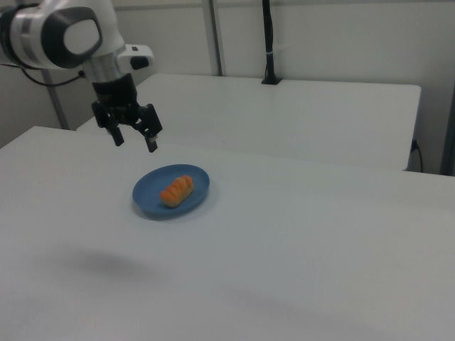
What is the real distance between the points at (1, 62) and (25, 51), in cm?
6.8
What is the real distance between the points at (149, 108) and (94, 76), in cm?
11.6
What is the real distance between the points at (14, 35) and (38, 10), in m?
0.05
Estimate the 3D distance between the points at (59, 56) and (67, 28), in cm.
4.3
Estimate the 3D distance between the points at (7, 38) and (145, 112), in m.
0.26
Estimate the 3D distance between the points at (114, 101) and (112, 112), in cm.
4.9
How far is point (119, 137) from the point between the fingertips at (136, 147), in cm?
4.8
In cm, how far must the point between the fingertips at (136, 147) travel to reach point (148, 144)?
5.4
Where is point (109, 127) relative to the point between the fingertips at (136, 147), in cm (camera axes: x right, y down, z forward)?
-5.4, -4.1, -1.6
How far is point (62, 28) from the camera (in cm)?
65.1
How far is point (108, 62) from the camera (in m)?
0.76
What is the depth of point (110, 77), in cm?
77.5
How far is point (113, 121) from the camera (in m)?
0.87
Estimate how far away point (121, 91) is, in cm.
80.3
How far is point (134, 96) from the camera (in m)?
0.83
